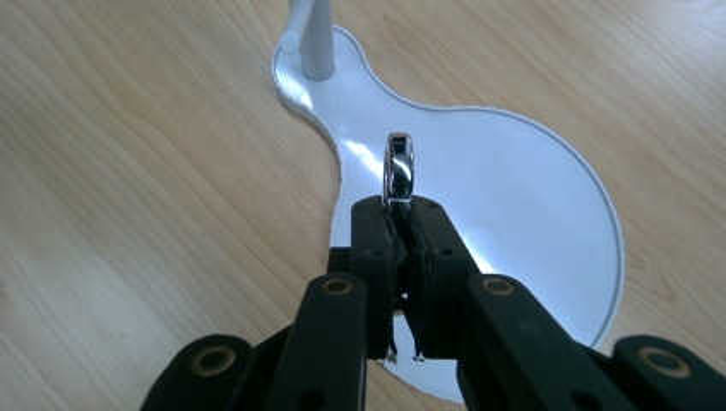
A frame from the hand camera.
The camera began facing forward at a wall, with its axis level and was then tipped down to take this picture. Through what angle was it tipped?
About 80°.

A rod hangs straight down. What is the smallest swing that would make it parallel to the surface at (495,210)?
About 88°.

